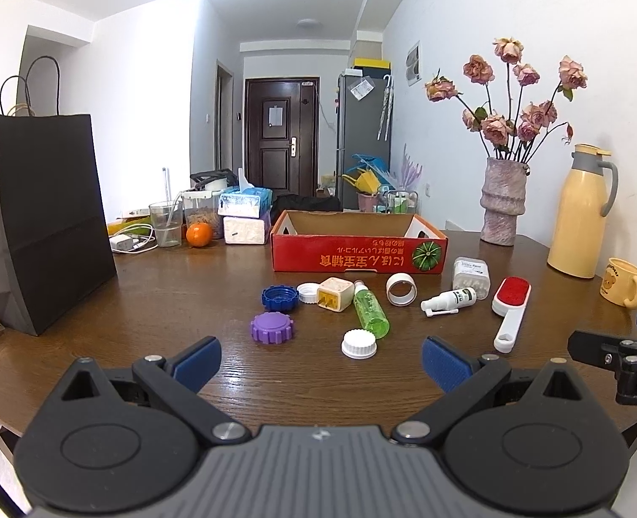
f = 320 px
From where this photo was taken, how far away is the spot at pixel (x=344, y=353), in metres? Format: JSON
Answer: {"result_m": 0.35}
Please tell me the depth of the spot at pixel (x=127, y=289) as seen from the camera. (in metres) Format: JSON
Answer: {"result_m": 0.48}
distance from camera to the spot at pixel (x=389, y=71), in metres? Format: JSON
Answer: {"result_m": 2.90}
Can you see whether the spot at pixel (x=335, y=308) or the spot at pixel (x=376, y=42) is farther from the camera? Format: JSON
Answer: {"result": "spot at pixel (x=376, y=42)"}
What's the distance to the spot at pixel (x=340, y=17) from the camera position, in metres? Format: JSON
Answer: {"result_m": 3.05}
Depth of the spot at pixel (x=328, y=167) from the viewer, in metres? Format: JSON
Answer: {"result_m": 4.81}
